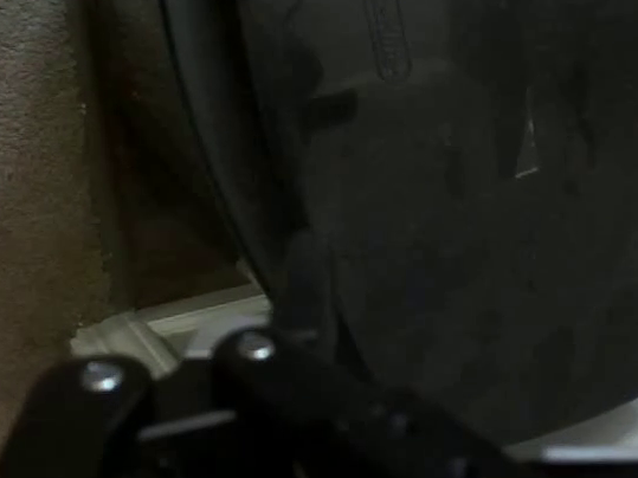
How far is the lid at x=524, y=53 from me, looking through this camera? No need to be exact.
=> 354 millimeters
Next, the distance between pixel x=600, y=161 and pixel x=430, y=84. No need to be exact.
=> 94 millimeters
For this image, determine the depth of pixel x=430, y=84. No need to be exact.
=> 341 millimeters
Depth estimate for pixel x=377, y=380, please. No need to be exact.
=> 360 millimeters
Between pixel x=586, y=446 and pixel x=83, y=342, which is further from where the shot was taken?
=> pixel x=83, y=342
